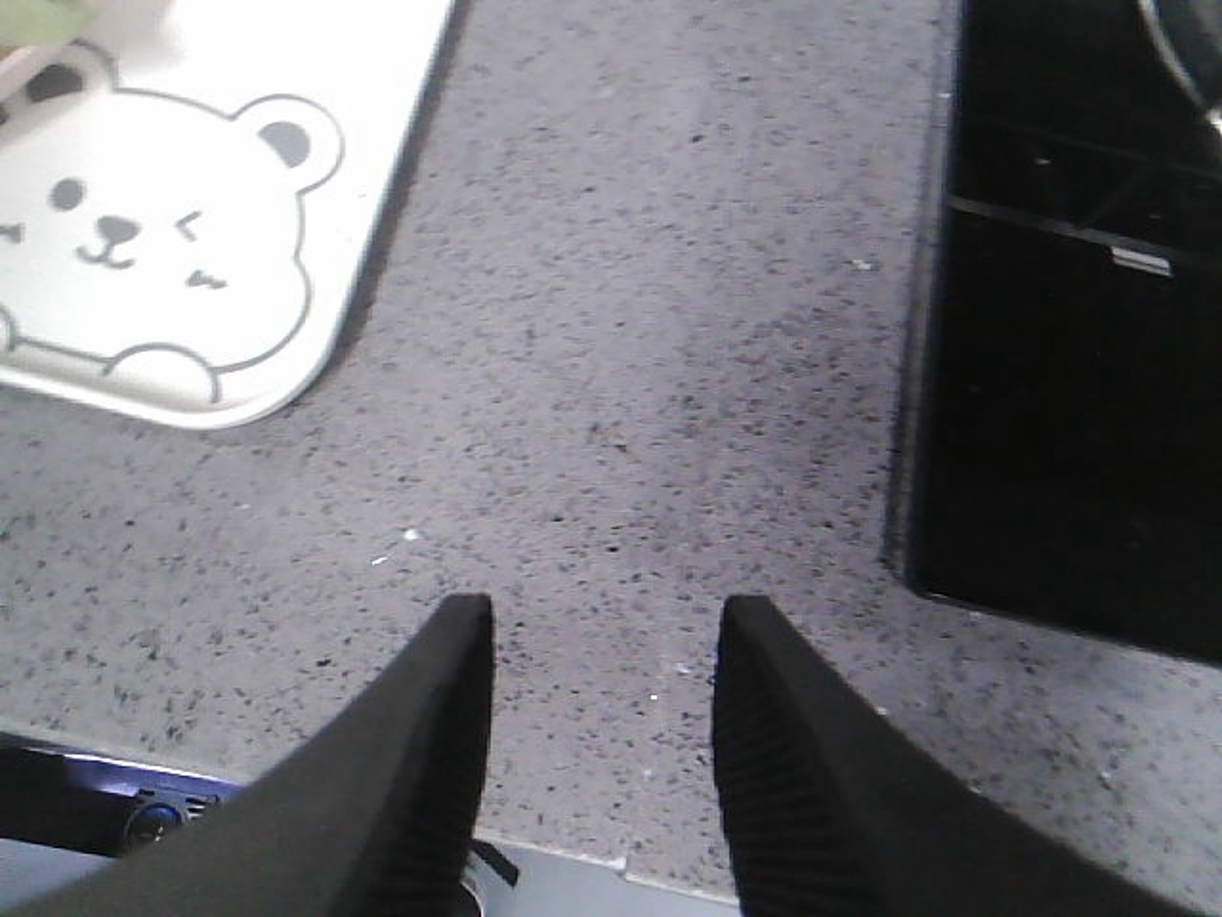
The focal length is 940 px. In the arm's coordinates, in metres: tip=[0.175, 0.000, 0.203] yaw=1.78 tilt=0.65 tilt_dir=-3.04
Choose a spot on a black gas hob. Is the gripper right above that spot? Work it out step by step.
Black gas hob: at (1066, 511)
Going straight down, the gripper lands at: (562, 675)
Offset right in the picture: about 0.127 m
Offset up in the picture: about 0.043 m
Picture right, in the arm's axes = (cos(yaw), sin(yaw)) = (cos(1.78), sin(1.78)) = (-0.208, 0.978)
Picture up, in the arm's axes = (-sin(yaw), cos(yaw)) = (-0.978, -0.208)
Move = offset right * picture right + offset up * picture up = 0.127 * (-0.208, 0.978) + 0.043 * (-0.978, -0.208) = (-0.068, 0.115) m
New position = tip + move = (0.175, 0.000) + (-0.068, 0.115) = (0.107, 0.115) m
Distance to move = sqrt((-0.068)^2 + 0.115^2) = 0.134 m
Lined up (within 0.02 m)? 0.134 >= 0.02, so no
